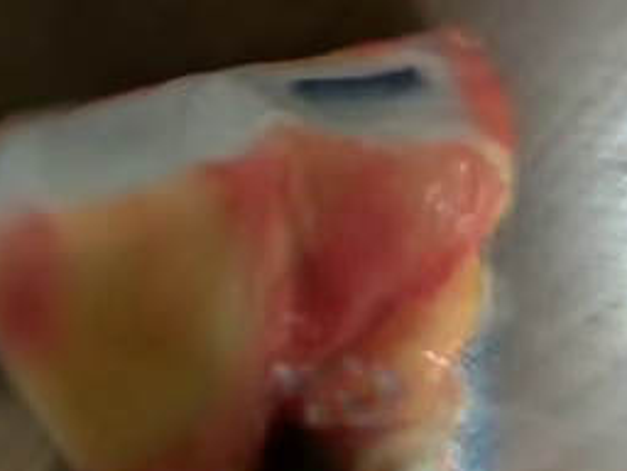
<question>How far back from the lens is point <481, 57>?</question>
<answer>0.086m.</answer>
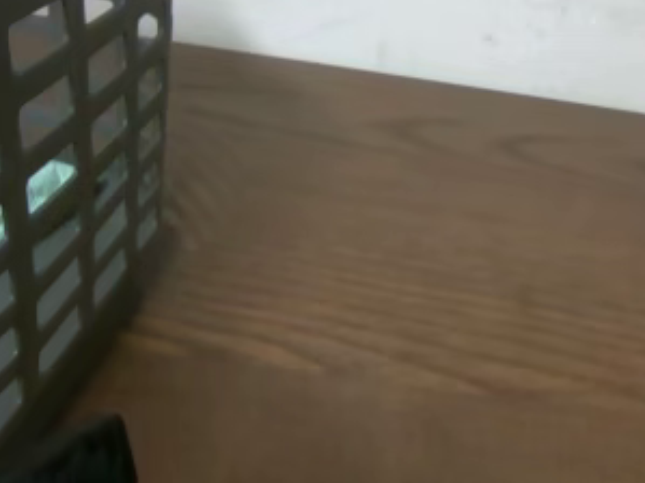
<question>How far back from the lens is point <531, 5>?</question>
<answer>0.537m.</answer>
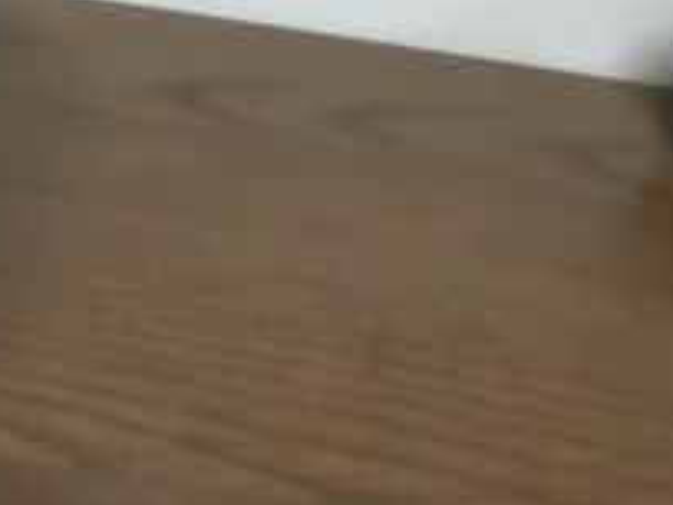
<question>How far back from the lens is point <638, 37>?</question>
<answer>0.610m.</answer>
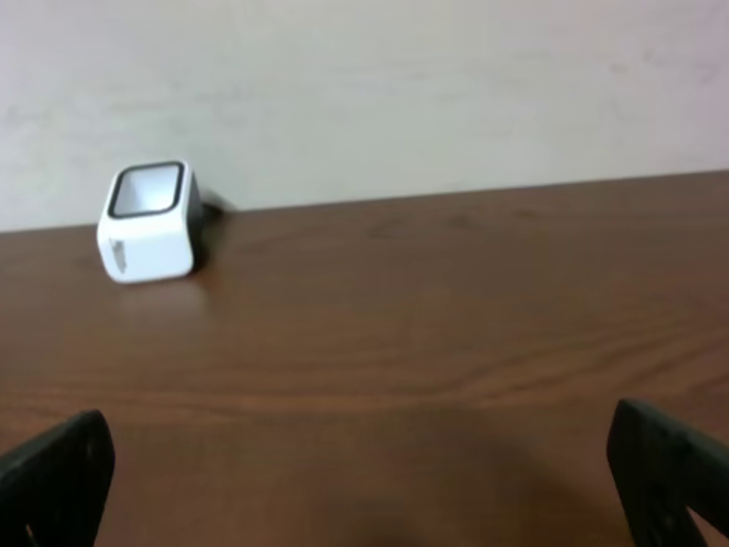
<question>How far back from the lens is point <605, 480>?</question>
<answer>0.257m.</answer>
